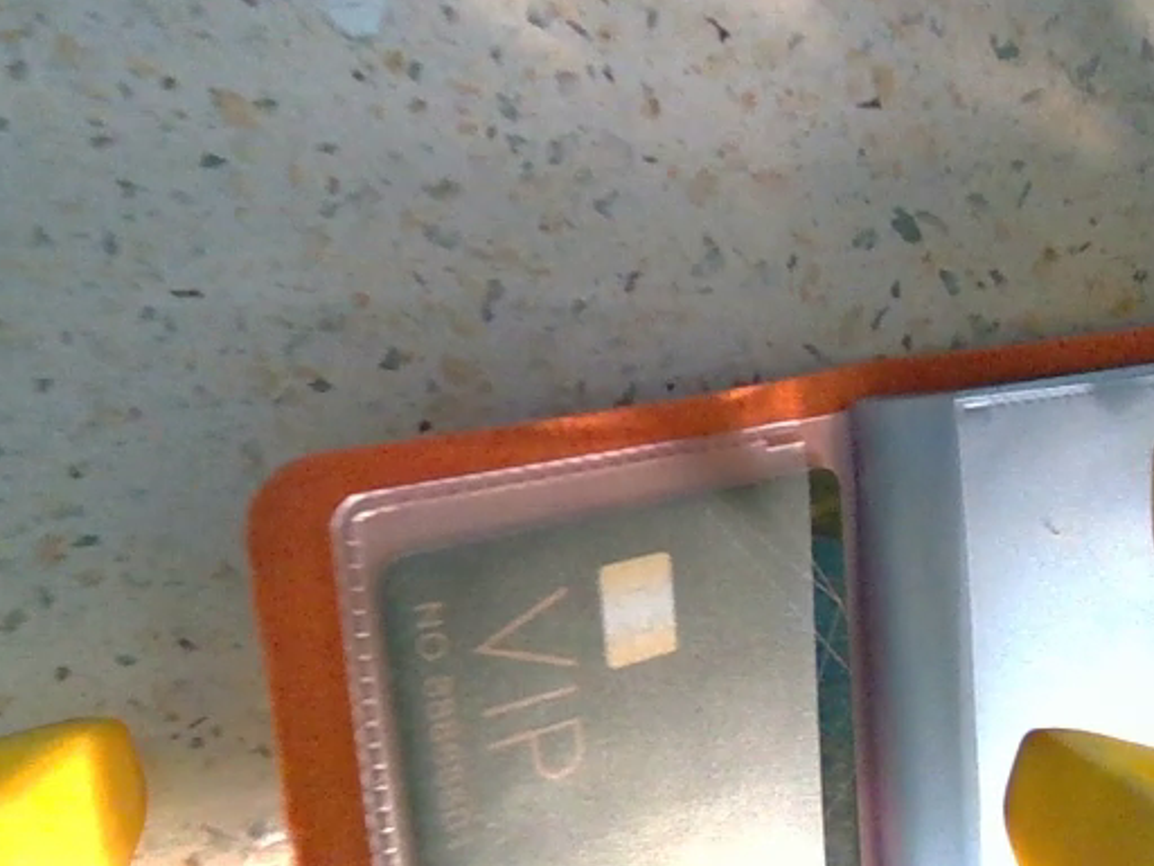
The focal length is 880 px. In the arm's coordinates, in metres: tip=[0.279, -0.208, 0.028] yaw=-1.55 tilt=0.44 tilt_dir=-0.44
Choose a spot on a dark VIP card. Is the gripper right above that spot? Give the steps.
Dark VIP card: pixel (607, 700)
Where the gripper would land: (555, 741)
Offset right in the image ≈ 0.006 m
Offset up in the image ≈ 0.004 m
Image right, in the arm's axes = (cos(yaw), sin(yaw)) = (cos(-1.55), sin(-1.55)) = (0.021, -1.000)
Image up, in the arm's axes = (-sin(yaw), cos(yaw)) = (1.000, 0.021)
Move = offset right × image right + offset up × image up = 0.006 × (0.021, -1.000) + 0.004 × (1.000, 0.021) = (0.004, -0.006) m
Goal = tip + move = (0.279, -0.208) + (0.004, -0.006) = (0.283, -0.214) m
Length of the move = √(0.004² + (-0.006)²) = 0.007 m
Lined up (within 0.02 m)? 0.007 < 0.02, so yes
